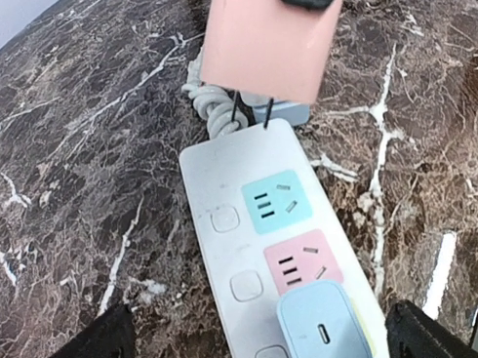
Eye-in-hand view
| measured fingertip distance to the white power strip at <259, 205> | 10.0 centimetres |
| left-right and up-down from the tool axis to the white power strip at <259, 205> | left 0.1 centimetres, down 2.1 centimetres |
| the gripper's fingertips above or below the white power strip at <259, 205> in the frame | below |
